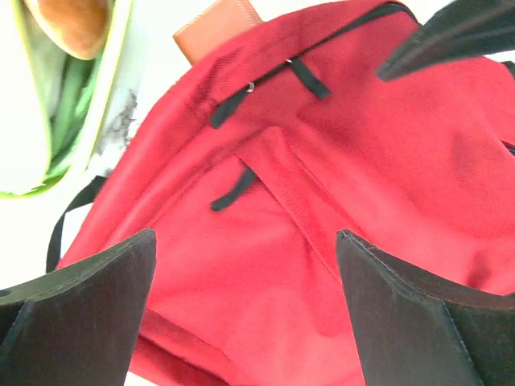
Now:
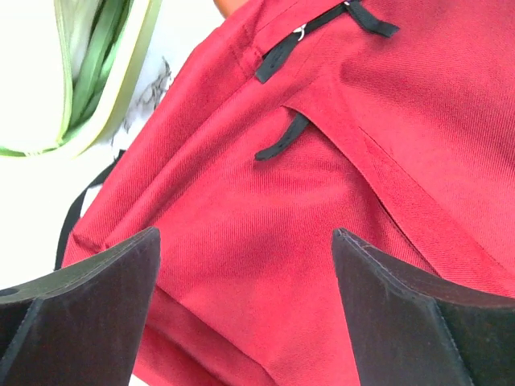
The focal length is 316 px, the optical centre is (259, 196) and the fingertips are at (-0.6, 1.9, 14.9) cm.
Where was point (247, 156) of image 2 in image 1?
[205, 199]
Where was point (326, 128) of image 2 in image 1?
[269, 182]
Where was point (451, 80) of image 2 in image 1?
[372, 137]
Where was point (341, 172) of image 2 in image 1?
[283, 216]
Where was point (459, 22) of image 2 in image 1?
[378, 90]
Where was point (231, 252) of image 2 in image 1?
[193, 278]
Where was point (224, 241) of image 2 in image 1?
[186, 271]
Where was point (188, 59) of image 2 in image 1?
[149, 115]
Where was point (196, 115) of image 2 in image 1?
[159, 160]
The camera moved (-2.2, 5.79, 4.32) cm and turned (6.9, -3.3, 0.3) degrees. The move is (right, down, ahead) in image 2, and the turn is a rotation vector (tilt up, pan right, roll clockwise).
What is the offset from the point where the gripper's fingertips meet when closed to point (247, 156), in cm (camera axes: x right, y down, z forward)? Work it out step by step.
Same point in image 1: (205, 199)
Lens distortion: small
Without the rotation = (205, 199) rotated by (-6.9, 3.3, -0.3) degrees = (223, 237)
Shift in y = 237 - 156 = 81 px
Pixels from centre = 237 - 196 = 41 px
Depth = (focal length · move down - pixels from centre · move ahead) / shift = (316 · 5.79 - 41 · 4.32) / 81 = (1829.64 - 177.12) / 81 = 1652.52 / 81 = 20.4 cm
Right of the camera = (x - centre x) · depth / focal length = (247 - 259) · 20.4 / 316 = -0.8 cm
Down from the camera = (y - centre y) · depth / focal length = (156 - 196) · 20.4 / 316 = -2.6 cm
Offset = (right, down, depth) - fingertips = (-0.8, -2.6, 20.4) - (-0.6, 1.9, 14.9) = (-0.2, -4.5, 5.5) cm
Between the fingers? no
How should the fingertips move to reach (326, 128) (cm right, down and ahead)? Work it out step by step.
Same point in image 1: (269, 182)
Lens distortion: small
Without the rotation = (269, 182) rotated by (-6.9, 3.3, -0.3) degrees = (287, 220)
Shift in y = 220 - 128 = 92 px
Pixels from centre = 220 - 196 = 24 px
Depth = (focal length · move down - pixels from centre · move ahead) / shift = (316 · 5.79 - 24 · 4.32) / 92 = (1829.64 - 103.68) / 92 = 1725.96 / 92 = 18.8 cm
Right of the camera = (x - centre x) · depth / focal length = (326 - 259) · 18.8 / 316 = 4.0 cm
Down from the camera = (y - centre y) · depth / focal length = (128 - 196) · 18.8 / 316 = -4.0 cm
Offset = (right, down, depth) - fingertips = (4.0, -4.0, 18.8) - (-0.6, 1.9, 14.9) = (4.6, -5.9, 3.9) cm
Between the fingers? no
